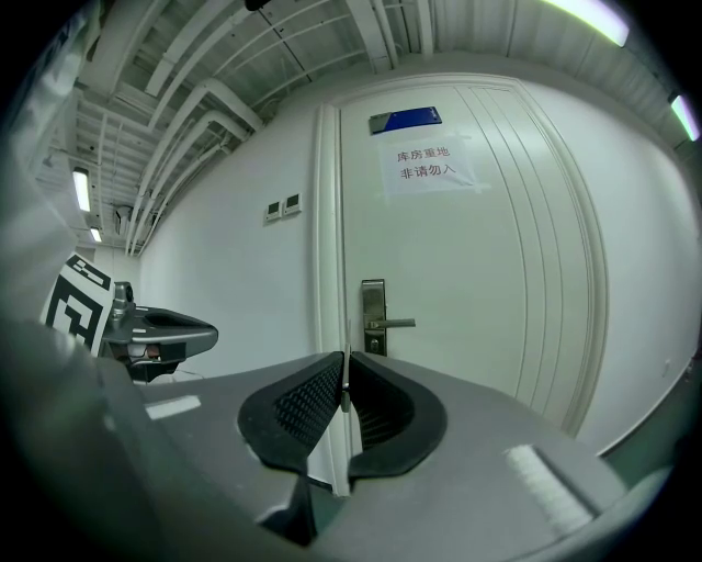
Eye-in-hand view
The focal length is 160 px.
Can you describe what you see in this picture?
A fisheye view past my closed gripper shows a pale door with a metal handle and a paper notice with Chinese writing, set in a white wall beneath a ceiling with exposed pipes and bright lights.

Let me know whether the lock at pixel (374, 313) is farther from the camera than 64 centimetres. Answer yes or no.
no

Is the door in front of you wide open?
No, it's closed.

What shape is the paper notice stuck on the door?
The paper notice is rectangular.

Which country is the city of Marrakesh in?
Marrakesh is in Morocco.

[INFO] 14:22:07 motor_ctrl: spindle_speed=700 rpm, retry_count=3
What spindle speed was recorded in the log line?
700 rpm

